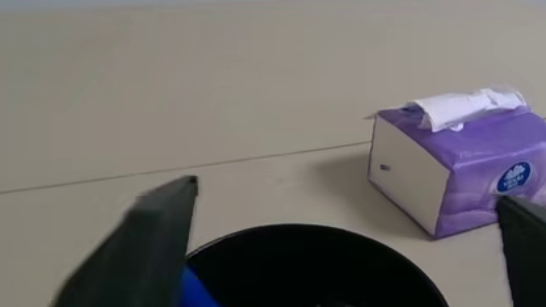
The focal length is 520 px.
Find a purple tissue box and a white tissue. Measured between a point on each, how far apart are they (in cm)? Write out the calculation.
Purple tissue box: at (448, 175), depth ≈ 33.6 cm
White tissue: at (448, 109), depth ≈ 36.6 cm
Gap in the image plane ≈ 4.8 cm
Depth gap = 36.6 - 33.6 = 3.0 cm
Distance = √(gap in the image plane² + depth gap²) = √(4.8² + 3.0²) = 5.7 cm
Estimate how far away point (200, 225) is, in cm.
36.8
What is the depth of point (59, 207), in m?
0.377
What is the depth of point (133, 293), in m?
0.079
